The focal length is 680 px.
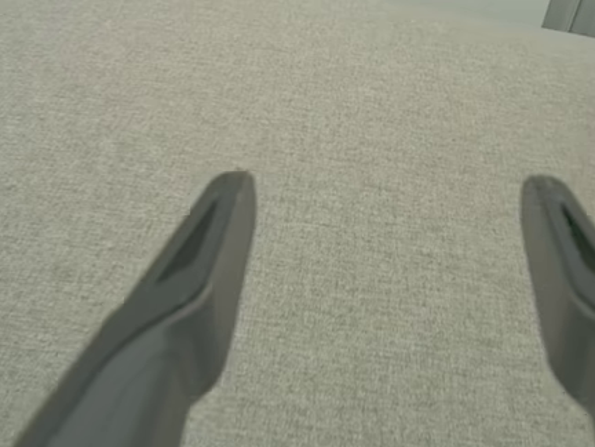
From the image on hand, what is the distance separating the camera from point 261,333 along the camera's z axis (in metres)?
0.236

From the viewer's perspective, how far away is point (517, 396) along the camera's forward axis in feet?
0.739

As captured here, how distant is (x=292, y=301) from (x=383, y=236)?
50mm

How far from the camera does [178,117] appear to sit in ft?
1.061

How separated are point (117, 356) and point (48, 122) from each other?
262 mm

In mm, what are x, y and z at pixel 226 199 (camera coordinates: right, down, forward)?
(-10, -4, 98)

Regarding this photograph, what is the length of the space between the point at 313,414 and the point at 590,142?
0.711 feet

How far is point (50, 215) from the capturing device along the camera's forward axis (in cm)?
26.9

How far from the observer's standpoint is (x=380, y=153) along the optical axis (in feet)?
1.026

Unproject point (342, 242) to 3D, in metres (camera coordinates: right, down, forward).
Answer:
(0.018, 0.007, 0.268)

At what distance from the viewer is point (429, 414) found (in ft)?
0.719

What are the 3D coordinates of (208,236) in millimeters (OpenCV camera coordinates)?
(-12, 2, 93)

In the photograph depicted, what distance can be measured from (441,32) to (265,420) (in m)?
0.315

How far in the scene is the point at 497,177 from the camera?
307mm

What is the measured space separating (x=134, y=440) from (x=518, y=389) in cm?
18.3

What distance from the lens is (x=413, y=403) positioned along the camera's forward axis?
22.1 centimetres

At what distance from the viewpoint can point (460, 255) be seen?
0.267 meters
